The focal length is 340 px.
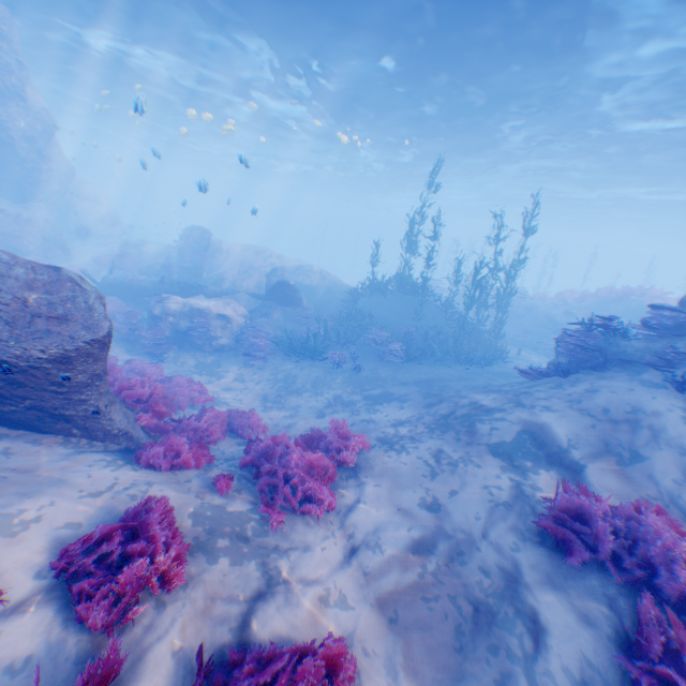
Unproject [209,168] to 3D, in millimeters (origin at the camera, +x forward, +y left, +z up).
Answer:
(53188, 20693, 27009)

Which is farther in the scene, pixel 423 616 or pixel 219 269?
pixel 219 269

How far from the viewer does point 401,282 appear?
58.4 feet

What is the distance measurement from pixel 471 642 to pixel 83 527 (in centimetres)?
450

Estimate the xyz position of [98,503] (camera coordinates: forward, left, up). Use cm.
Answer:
(413, 295, -193)

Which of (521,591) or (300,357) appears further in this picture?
(300,357)

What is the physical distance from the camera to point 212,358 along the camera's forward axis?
49.3 ft

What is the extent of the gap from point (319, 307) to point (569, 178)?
25.6 metres

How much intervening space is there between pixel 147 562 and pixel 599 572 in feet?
17.2

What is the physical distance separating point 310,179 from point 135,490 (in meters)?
50.5

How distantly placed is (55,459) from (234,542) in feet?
9.97

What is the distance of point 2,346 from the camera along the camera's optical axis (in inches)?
202

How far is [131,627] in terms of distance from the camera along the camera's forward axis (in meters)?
3.15

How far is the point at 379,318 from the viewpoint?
16781 millimetres

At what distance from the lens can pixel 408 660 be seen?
378cm

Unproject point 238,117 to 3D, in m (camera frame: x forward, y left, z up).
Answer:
(27.34, 8.33, 17.99)

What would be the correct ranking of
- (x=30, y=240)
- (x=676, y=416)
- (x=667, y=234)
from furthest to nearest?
(x=667, y=234)
(x=30, y=240)
(x=676, y=416)

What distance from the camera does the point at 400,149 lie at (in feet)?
94.3

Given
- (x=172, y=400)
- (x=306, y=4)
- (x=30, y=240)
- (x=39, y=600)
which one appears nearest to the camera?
(x=39, y=600)

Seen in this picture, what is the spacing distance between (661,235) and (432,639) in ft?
208

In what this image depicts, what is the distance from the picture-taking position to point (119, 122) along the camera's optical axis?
3484 centimetres

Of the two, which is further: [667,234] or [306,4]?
[667,234]

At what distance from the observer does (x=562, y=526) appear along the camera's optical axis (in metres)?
4.74
